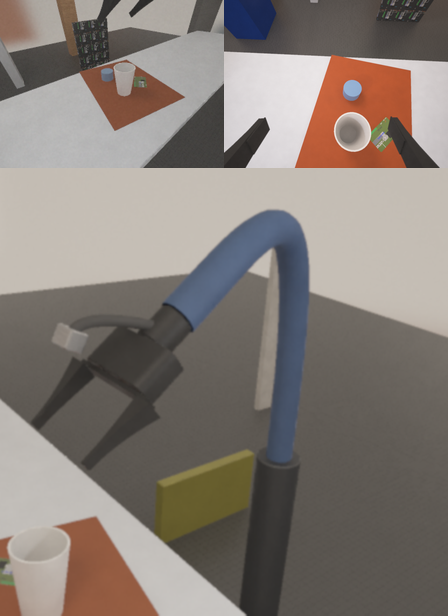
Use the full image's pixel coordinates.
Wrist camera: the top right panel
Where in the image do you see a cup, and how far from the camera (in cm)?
(352, 132), 35.8 cm

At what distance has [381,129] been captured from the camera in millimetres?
365

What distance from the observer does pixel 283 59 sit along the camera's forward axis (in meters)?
0.477

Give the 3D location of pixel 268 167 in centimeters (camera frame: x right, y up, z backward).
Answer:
(-17.9, -22.2, -32.6)

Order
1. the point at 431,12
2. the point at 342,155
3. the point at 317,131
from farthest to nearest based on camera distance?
the point at 431,12 > the point at 317,131 > the point at 342,155

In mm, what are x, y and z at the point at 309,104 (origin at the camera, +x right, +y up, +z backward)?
(-87, -67, -400)

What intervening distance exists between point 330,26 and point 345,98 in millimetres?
1698

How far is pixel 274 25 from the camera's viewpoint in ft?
6.035

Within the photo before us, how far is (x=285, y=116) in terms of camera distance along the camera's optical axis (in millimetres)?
384

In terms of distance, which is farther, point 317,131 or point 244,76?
point 244,76

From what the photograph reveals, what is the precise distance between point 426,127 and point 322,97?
32.9cm

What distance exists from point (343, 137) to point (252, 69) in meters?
0.406

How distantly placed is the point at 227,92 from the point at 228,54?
16.9 cm

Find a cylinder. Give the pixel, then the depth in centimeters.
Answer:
(351, 90), 37.5 centimeters

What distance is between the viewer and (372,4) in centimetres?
206.7

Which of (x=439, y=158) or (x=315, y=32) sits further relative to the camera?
(x=315, y=32)

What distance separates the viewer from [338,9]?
2008 millimetres

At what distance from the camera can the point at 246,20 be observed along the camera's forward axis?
1.437 metres

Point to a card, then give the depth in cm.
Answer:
(381, 135), 35.8 cm

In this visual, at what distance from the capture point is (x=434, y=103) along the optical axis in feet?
1.323
